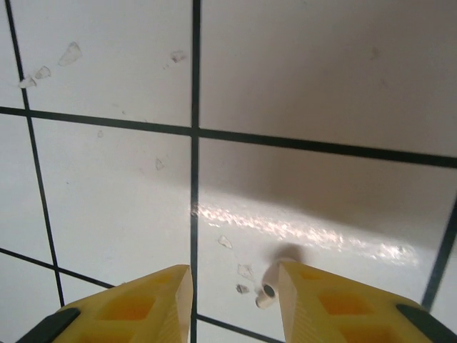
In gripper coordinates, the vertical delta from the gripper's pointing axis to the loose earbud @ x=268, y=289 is 34 millimeters down.
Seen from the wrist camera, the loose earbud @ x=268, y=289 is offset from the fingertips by 17 millimeters to the right.
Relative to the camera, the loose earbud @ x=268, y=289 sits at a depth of 131 millimeters.
